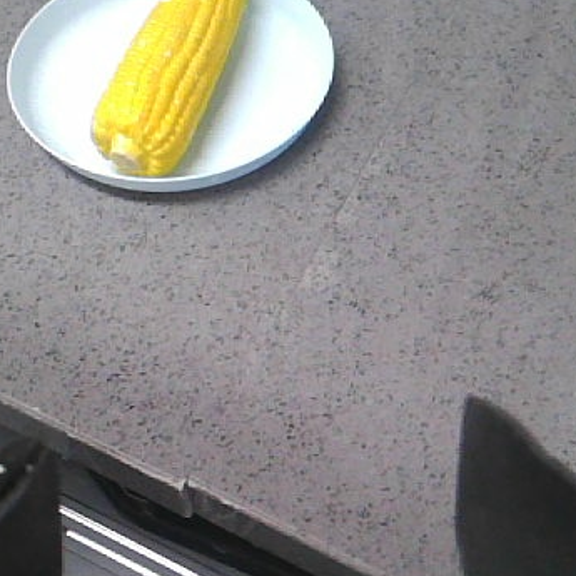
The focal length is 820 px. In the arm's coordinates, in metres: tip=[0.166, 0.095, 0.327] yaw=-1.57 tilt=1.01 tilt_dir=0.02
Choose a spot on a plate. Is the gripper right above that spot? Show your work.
Plate: pixel (72, 44)
Spot straight below the gripper: below the image
Error right in the image ≈ -0.117 m
Error up in the image ≈ 0.360 m
Image right, in the arm's axes = (cos(yaw), sin(yaw)) = (cos(-1.57), sin(-1.57)) = (0.001, -1.000)
Image up, in the arm's axes = (-sin(yaw), cos(yaw)) = (1.000, 0.001)
Move = error right × image right + error up × image up = -0.117 × (0.001, -1.000) + 0.360 × (1.000, 0.001) = (0.360, 0.117) m
Goal = tip + move = (0.166, 0.095) + (0.360, 0.117) = (0.526, 0.212) m
Length of the move = √(0.360² + 0.117²) = 0.379 m
Lined up (within 0.02 m)? 0.379 ≥ 0.02, so no
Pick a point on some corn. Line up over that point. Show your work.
Corn: pixel (154, 102)
Spot straight below the gripper: below the image
Error right in the image ≈ -0.057 m
Error up in the image ≈ 0.267 m
Image right, in the arm's axes = (cos(yaw), sin(yaw)) = (cos(-1.57), sin(-1.57)) = (0.001, -1.000)
Image up, in the arm's axes = (-sin(yaw), cos(yaw)) = (1.000, 0.001)
Move = error right × image right + error up × image up = -0.057 × (0.001, -1.000) + 0.267 × (1.000, 0.001) = (0.267, 0.057) m
Goal = tip + move = (0.166, 0.095) + (0.267, 0.057) = (0.433, 0.152) m
Length of the move = √(0.267² + 0.057²) = 0.273 m
Already lined up (within 0.02 m)? 0.273 ≥ 0.02, so no
